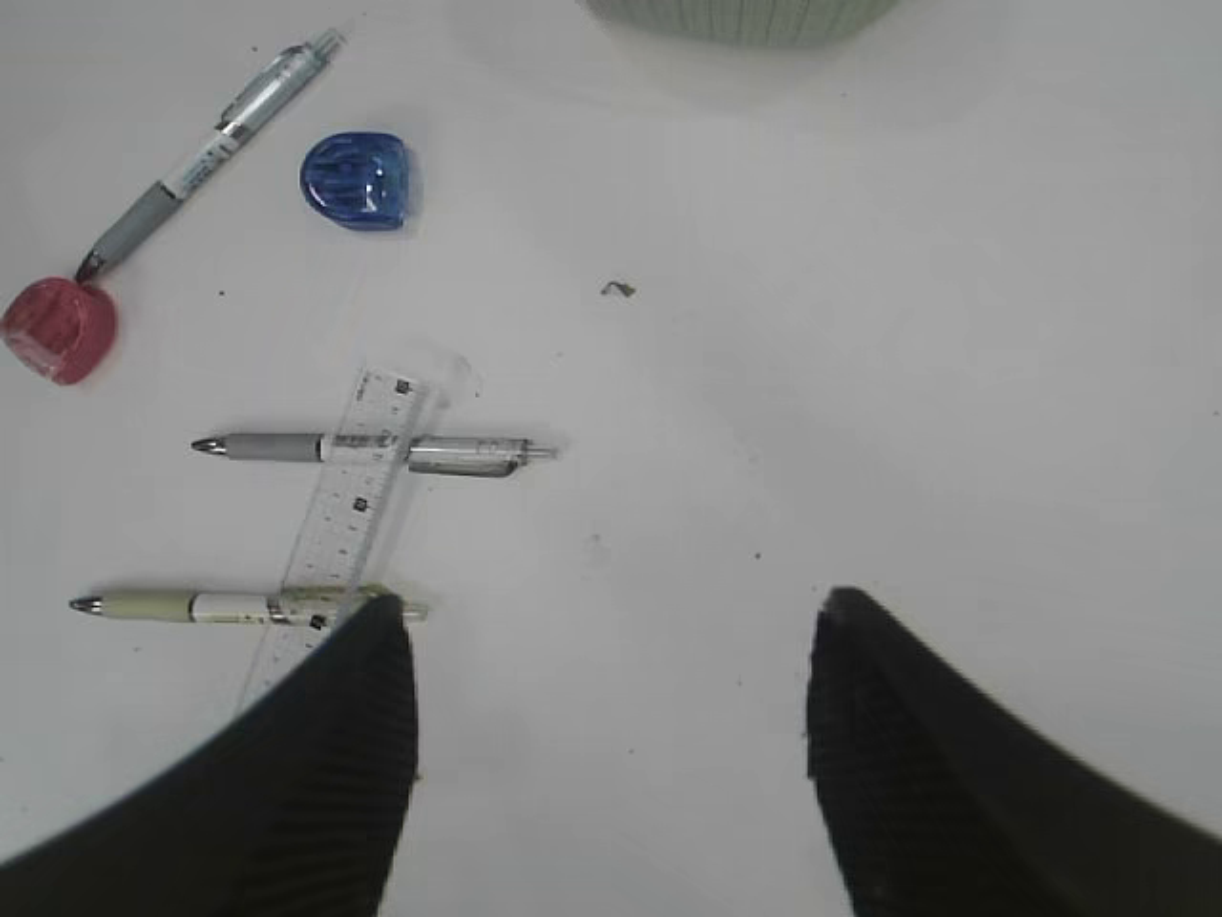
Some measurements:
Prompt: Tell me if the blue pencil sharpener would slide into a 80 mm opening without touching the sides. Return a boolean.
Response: True

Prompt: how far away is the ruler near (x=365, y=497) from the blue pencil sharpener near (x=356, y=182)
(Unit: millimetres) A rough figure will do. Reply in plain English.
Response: distance from the blue pencil sharpener to the ruler is roughly 126 mm

